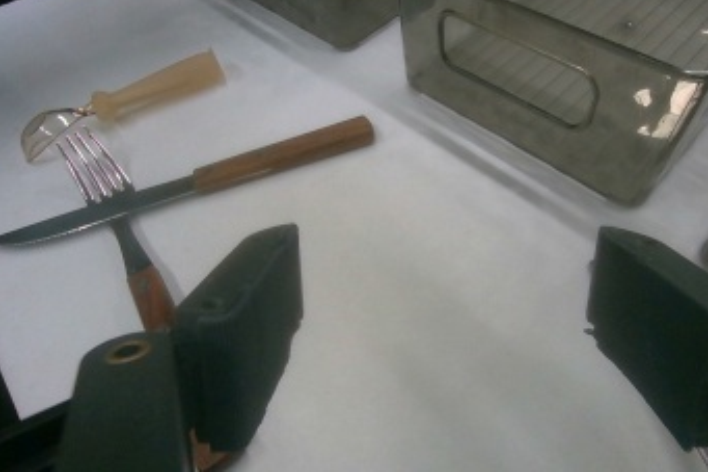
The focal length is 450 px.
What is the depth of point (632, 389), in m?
0.17
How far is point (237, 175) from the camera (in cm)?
23.5
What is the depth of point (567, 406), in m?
0.17
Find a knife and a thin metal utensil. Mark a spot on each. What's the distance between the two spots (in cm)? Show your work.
Knife: at (347, 134), depth: about 24.2 cm
Thin metal utensil: at (98, 173), depth: about 25.1 cm
Offset across the image: about 14.2 cm
Depth offset = 25.1 - 24.2 = 0.9 cm
Distance = sqrt(offset across the image^2 + depth offset^2) = sqrt(14.2^2 + 0.9^2) = 14.2 cm
